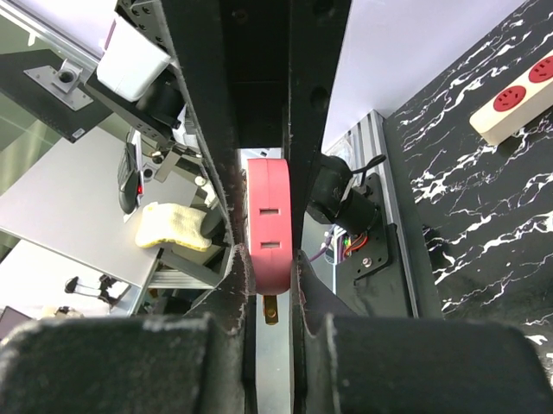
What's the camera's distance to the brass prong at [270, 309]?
0.134m.
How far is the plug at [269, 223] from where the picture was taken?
0.125m.
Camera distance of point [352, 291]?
0.505m.
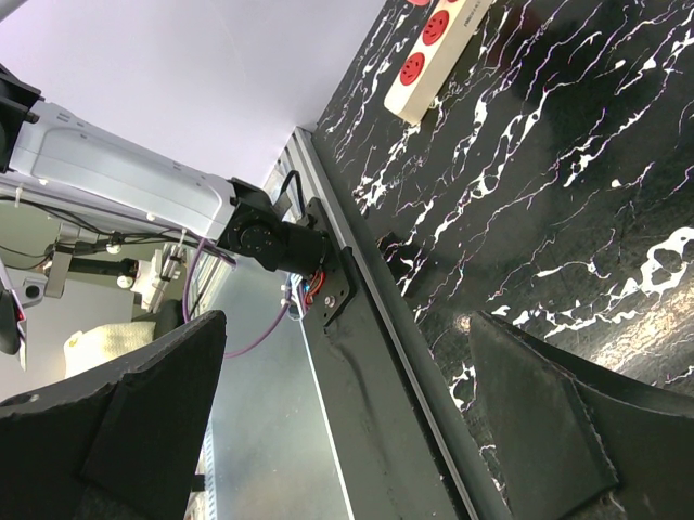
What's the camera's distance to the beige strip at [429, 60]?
0.435m.
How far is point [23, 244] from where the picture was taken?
0.775m.
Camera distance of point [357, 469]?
0.416m.
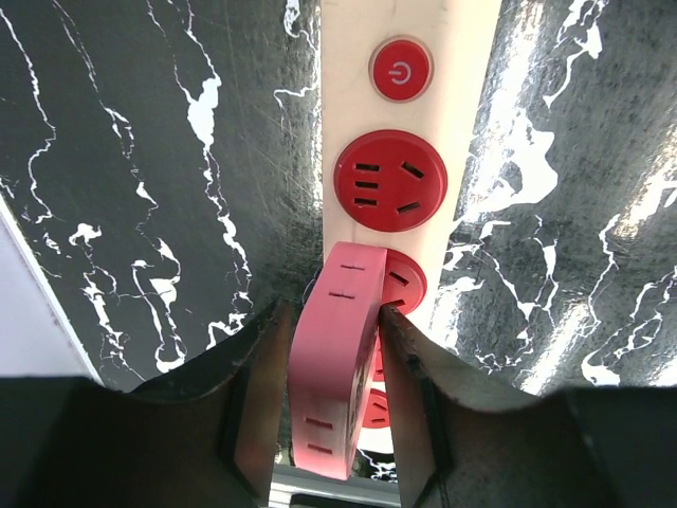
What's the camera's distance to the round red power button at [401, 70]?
0.109m.
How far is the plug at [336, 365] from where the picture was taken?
0.108m.
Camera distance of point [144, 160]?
0.176m.
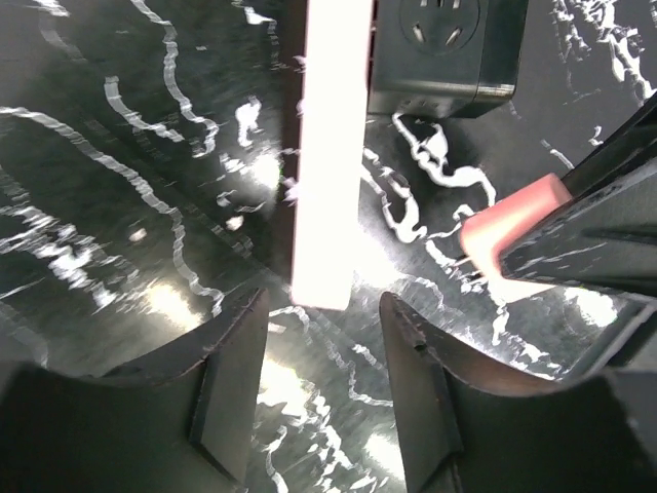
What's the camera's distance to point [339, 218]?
0.181m.
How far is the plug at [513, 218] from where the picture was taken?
0.166m.
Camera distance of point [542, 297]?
0.279m.
